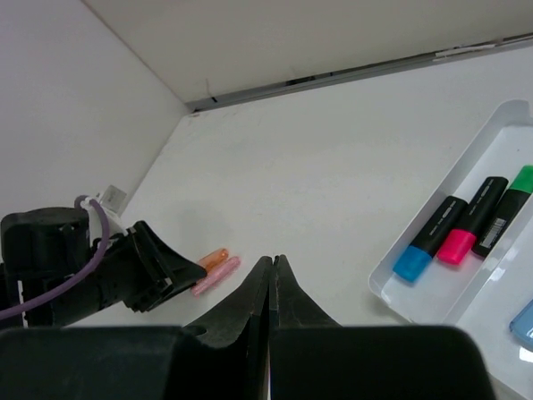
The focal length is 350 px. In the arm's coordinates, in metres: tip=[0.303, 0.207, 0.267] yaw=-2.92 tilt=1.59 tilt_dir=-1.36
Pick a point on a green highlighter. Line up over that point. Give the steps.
Green highlighter: pixel (516, 197)
Spot straight below the gripper: (421, 396)
Offset right in the picture ≈ 0.136 m
Offset up in the picture ≈ 0.152 m
Picture right, in the arm's axes = (cos(yaw), sin(yaw)) = (cos(-2.92), sin(-2.92)) = (-0.976, -0.220)
Picture up, in the arm's axes = (-sin(yaw), cos(yaw)) = (0.220, -0.976)
Move = offset right × picture right + offset up × picture up = 0.136 × (-0.976, -0.220) + 0.152 × (0.220, -0.976) = (-0.099, -0.178) m
New position = tip + move = (0.303, 0.207) + (-0.099, -0.178) = (0.204, 0.029) m
Length of the move = √((-0.099)² + (-0.178)²) = 0.204 m
Lined up before the move (within 0.02 m)? 0.204 ≥ 0.02, so no
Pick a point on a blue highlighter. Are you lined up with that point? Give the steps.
Blue highlighter: pixel (427, 246)
Spot straight below the gripper: (421, 396)
Offset right in the picture ≈ 0.044 m
Offset up in the picture ≈ 0.130 m
Picture right, in the arm's axes = (cos(yaw), sin(yaw)) = (cos(-2.92), sin(-2.92)) = (-0.976, -0.220)
Picture up, in the arm's axes = (-sin(yaw), cos(yaw)) = (0.220, -0.976)
Move = offset right × picture right + offset up × picture up = 0.044 × (-0.976, -0.220) + 0.130 × (0.220, -0.976) = (-0.014, -0.137) m
New position = tip + move = (0.303, 0.207) + (-0.014, -0.137) = (0.289, 0.070) m
Length of the move = √((-0.014)² + (-0.137)²) = 0.138 m
Lined up (within 0.02 m)? 0.138 ≥ 0.02, so no
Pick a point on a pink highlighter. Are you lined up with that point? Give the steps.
Pink highlighter: pixel (469, 233)
Spot straight below the gripper: (421, 396)
Offset right in the picture ≈ 0.085 m
Offset up in the picture ≈ 0.130 m
Picture right, in the arm's axes = (cos(yaw), sin(yaw)) = (cos(-2.92), sin(-2.92)) = (-0.976, -0.220)
Picture up, in the arm's axes = (-sin(yaw), cos(yaw)) = (0.220, -0.976)
Move = offset right × picture right + offset up × picture up = 0.085 × (-0.976, -0.220) + 0.130 × (0.220, -0.976) = (-0.054, -0.146) m
New position = tip + move = (0.303, 0.207) + (-0.054, -0.146) = (0.249, 0.061) m
Length of the move = √((-0.054)² + (-0.146)²) = 0.156 m
Lined up (within 0.02 m)? 0.156 ≥ 0.02, so no
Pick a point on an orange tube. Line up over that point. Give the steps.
Orange tube: pixel (214, 258)
Spot straight below the gripper: (421, 396)
Offset right in the picture ≈ -0.243 m
Offset up in the picture ≈ 0.217 m
Picture right, in the arm's axes = (cos(yaw), sin(yaw)) = (cos(-2.92), sin(-2.92)) = (-0.976, -0.220)
Picture up, in the arm's axes = (-sin(yaw), cos(yaw)) = (0.220, -0.976)
Move = offset right × picture right + offset up × picture up = -0.243 × (-0.976, -0.220) + 0.217 × (0.220, -0.976) = (0.285, -0.158) m
New position = tip + move = (0.303, 0.207) + (0.285, -0.158) = (0.588, 0.049) m
Length of the move = √(0.285² + (-0.158)²) = 0.326 m
Lined up before the move (within 0.02 m)? 0.326 ≥ 0.02, so no
